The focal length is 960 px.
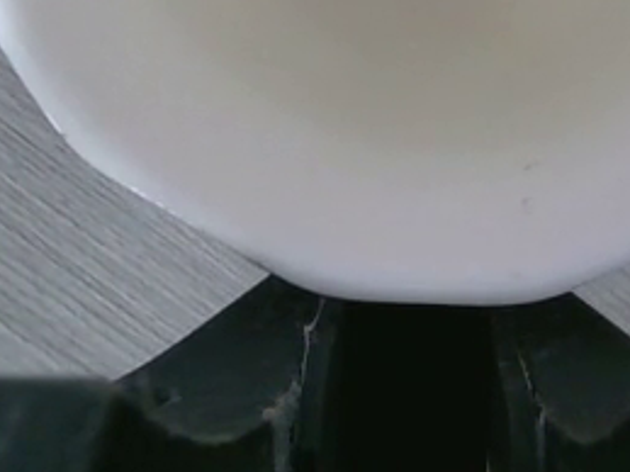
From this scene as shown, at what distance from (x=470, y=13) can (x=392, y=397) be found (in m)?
0.044

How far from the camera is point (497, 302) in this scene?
0.308 feet

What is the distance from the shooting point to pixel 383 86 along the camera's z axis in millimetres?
95

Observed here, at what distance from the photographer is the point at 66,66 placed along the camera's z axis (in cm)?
8.3

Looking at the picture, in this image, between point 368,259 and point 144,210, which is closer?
point 368,259

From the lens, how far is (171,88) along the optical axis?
8.7 cm

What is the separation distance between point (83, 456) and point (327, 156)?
0.052 m

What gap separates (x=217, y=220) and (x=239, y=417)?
0.022m

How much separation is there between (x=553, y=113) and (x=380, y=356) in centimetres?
3.3

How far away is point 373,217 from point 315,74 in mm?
16

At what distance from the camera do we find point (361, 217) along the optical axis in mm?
90

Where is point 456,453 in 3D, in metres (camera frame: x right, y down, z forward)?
(0.016, 0.024, 0.108)

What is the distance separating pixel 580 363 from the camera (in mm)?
83

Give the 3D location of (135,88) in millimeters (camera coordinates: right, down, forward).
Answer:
(-16, -13, 86)

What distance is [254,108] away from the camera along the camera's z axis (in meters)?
0.089

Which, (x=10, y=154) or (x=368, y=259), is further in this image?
(x=10, y=154)

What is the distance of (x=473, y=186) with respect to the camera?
0.090 m

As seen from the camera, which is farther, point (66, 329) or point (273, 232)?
point (66, 329)

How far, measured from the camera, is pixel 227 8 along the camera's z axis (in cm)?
9.2

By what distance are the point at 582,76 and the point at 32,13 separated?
0.053 metres

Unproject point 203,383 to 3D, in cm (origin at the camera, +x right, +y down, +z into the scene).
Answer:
(-0.9, 1.2, 8.1)
